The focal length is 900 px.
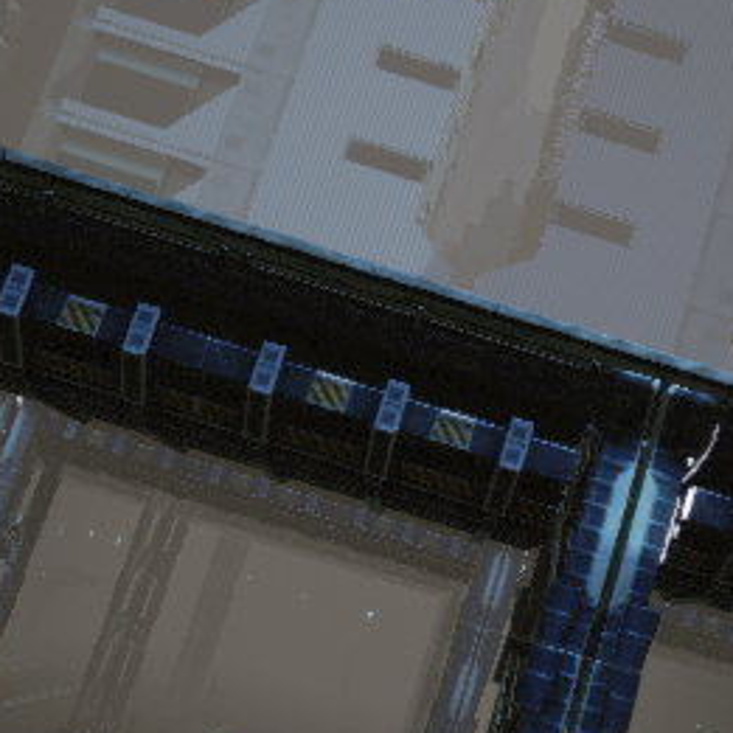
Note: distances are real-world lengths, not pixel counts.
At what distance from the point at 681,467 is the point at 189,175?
49546 millimetres

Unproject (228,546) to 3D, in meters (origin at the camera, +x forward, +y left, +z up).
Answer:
(56.26, 8.34, -11.48)

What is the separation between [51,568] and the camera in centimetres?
6190

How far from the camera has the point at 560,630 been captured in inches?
340

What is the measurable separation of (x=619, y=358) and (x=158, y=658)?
64.2 meters

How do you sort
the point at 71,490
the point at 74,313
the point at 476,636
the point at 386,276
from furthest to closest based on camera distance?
1. the point at 71,490
2. the point at 476,636
3. the point at 74,313
4. the point at 386,276

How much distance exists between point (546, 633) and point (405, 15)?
53469mm

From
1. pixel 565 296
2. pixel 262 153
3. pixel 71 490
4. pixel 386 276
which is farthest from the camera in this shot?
pixel 71 490

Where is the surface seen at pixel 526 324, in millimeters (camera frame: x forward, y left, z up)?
(9167, -1664, 382)

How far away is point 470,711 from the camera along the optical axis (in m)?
22.4

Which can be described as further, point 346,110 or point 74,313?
point 346,110

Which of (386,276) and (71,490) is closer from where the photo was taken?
(386,276)

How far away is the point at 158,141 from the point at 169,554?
25.4 meters

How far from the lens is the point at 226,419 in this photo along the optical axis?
32.2 ft

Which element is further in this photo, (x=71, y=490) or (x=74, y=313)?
(x=71, y=490)

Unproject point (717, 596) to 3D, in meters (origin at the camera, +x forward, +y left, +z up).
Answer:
(9.33, -3.91, -2.56)

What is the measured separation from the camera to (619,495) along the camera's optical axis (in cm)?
898

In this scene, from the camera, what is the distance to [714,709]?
124 ft

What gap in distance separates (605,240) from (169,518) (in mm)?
29527

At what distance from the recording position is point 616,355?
9.10m

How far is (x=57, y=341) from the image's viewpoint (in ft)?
33.0

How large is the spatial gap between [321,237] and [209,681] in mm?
31919

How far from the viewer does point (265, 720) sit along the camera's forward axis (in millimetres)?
52891
